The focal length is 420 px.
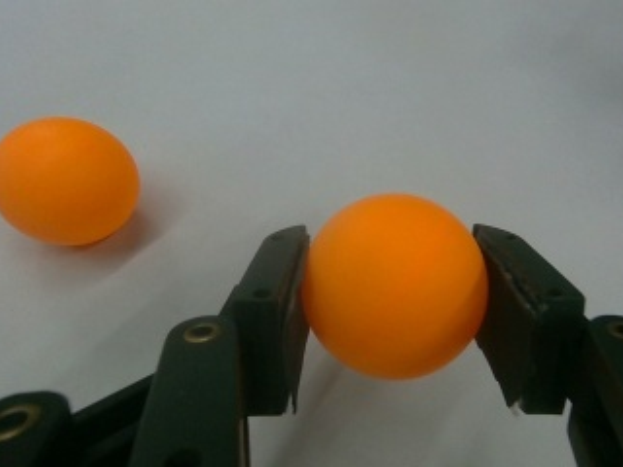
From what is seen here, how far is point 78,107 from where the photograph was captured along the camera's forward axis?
0.19 meters

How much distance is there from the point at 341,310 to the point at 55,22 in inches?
9.05

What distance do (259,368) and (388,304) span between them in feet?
0.09

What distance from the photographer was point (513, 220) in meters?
0.18

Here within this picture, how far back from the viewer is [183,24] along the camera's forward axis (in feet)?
0.76

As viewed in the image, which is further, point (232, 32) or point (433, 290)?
point (232, 32)

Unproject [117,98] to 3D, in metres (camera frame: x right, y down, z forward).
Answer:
(-0.085, -0.060, 0.194)

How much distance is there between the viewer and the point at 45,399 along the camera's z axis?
0.06m

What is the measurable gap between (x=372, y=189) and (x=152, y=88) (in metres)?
0.11

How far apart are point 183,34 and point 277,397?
8.31 inches

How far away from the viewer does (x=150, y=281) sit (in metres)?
0.14

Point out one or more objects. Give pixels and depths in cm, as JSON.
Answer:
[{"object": "held ball", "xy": [394, 285], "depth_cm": 6.8}]

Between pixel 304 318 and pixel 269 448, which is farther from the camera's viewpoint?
pixel 269 448

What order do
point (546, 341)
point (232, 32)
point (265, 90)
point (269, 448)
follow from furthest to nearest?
point (232, 32) → point (265, 90) → point (269, 448) → point (546, 341)

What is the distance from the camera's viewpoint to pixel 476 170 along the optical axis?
192 millimetres

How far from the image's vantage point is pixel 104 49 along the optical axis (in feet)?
0.70

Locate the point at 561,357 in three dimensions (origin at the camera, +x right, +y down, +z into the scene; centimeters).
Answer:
(3.8, 1.9, 6.0)

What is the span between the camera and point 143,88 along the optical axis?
0.654ft
